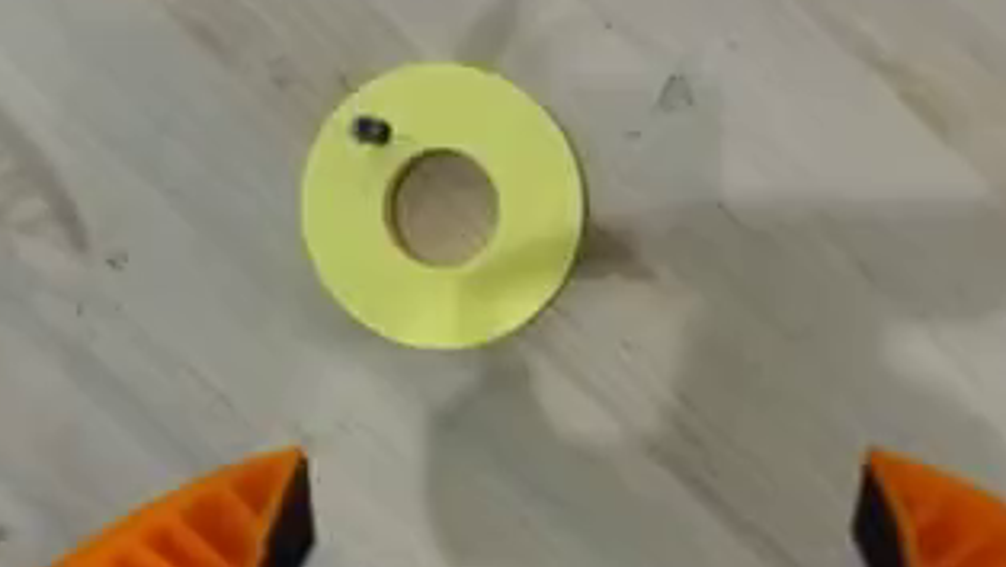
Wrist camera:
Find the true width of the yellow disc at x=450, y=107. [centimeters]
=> It measures about 8.7 centimeters.
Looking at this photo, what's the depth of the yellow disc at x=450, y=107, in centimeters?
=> I'd say 36.0 centimeters.
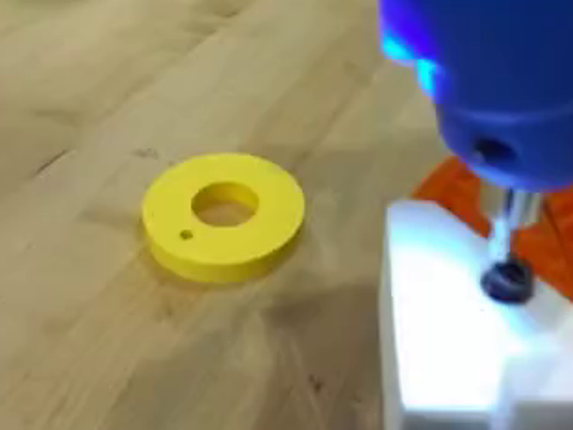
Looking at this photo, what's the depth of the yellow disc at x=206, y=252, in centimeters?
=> I'd say 34.6 centimeters.
